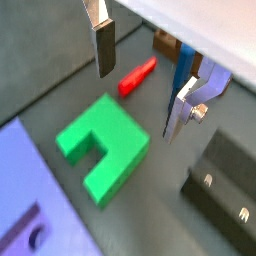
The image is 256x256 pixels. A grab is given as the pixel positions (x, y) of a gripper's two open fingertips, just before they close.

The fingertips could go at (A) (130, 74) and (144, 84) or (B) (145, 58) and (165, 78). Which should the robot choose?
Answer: A

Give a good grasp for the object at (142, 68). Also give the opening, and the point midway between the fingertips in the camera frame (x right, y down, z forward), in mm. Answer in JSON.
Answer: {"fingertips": [[133, 65], [153, 86]], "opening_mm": 64, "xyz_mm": [38, -85, 333]}

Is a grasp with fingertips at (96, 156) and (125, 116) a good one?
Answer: Yes

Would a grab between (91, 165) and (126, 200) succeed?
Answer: Yes

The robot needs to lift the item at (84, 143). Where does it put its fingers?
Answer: [[93, 162], [132, 118]]

